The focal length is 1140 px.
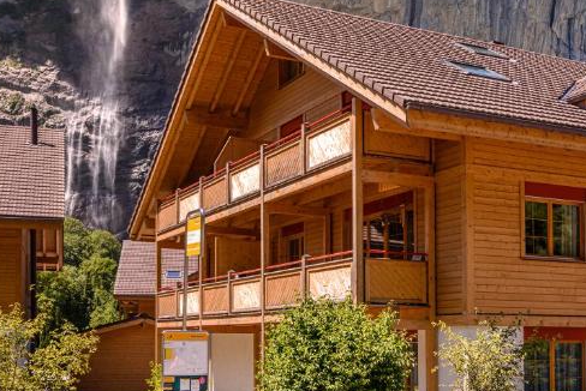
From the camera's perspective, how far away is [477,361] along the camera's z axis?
62.8 ft

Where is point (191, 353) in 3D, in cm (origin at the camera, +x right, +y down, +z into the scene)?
(-137, 215, 1585)

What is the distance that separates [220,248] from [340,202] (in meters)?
6.47

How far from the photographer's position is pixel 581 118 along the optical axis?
71.8ft

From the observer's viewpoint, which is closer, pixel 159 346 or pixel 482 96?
pixel 482 96

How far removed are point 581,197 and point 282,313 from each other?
628 centimetres

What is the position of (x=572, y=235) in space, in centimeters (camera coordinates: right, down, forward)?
(546, 79, 2202)

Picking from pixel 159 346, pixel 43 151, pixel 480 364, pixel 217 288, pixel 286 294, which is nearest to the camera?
pixel 480 364

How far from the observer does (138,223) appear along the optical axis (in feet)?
118

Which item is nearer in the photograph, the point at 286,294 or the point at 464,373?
the point at 464,373

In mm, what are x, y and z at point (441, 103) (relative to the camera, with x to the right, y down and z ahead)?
(2473, -1533, 18893)

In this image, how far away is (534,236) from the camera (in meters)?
21.4

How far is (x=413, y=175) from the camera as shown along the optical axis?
68.9 ft

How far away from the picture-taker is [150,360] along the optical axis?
44663 millimetres

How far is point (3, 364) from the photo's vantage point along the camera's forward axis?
636 inches

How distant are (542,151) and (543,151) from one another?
3 cm

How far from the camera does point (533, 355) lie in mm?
21021

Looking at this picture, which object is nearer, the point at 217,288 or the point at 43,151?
the point at 217,288

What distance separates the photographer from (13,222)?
34787 mm

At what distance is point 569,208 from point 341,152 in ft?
15.5

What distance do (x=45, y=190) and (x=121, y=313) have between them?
17155 millimetres

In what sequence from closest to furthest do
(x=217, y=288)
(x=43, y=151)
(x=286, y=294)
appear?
1. (x=286, y=294)
2. (x=217, y=288)
3. (x=43, y=151)

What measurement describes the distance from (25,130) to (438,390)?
25133mm
